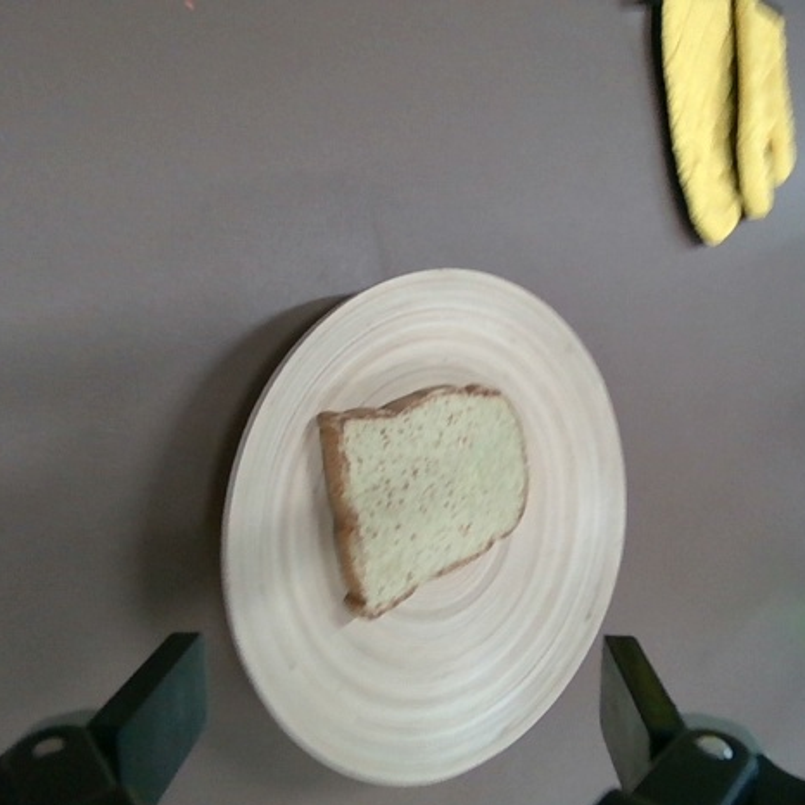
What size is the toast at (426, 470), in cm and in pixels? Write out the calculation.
Actual size ≈ 11.2 cm
Edge pixels: (413, 394), (444, 574)
Size in the image = √((444 - 413)² + (574 - 394)²) = 183 px
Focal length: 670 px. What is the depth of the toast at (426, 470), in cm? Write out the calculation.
Distance from the camera = focal length · actual size / size in the image = 670 · 11.2 / 183 = 41.0 cm
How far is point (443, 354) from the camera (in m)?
0.41
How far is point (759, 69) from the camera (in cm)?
67.1
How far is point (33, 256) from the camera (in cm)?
29.1
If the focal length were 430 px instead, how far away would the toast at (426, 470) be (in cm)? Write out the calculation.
Distance from the camera = focal length · actual size / size in the image = 430 · 11.2 / 183 = 26.3 cm
